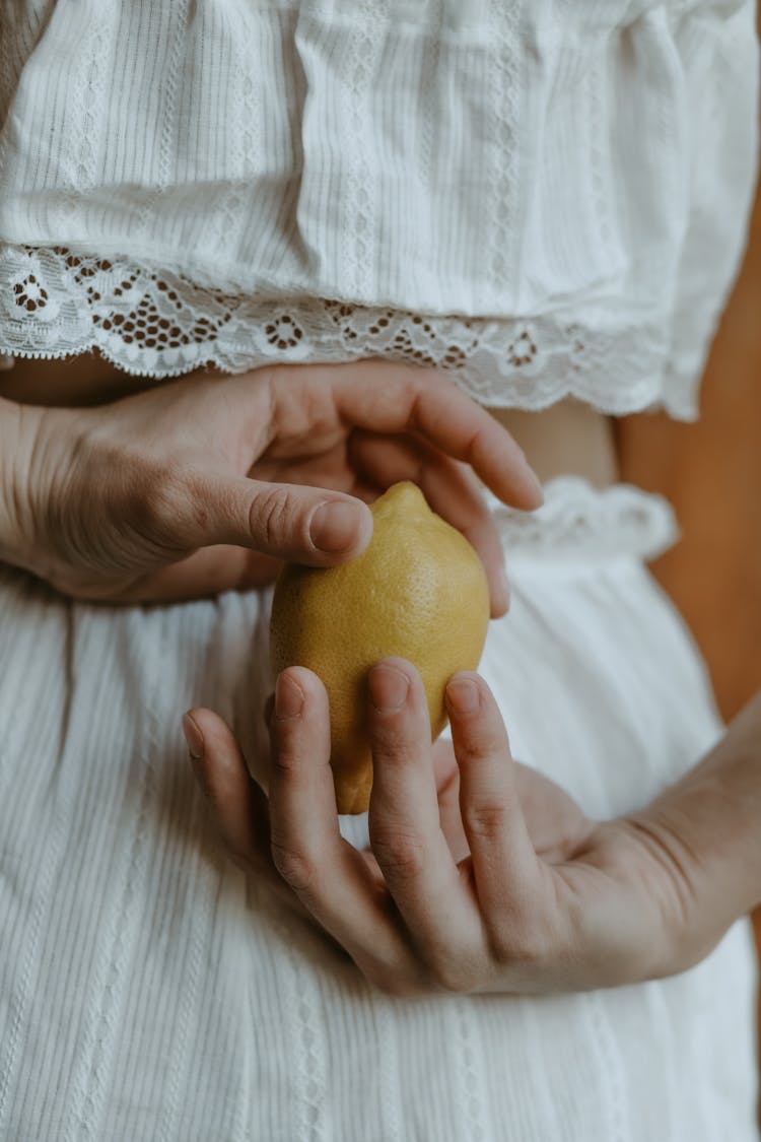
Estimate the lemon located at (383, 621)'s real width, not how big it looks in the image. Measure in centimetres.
roughly 6.2 cm

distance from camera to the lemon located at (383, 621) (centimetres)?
roughly 43.8 cm

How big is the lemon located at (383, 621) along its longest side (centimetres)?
roughly 9.0 cm

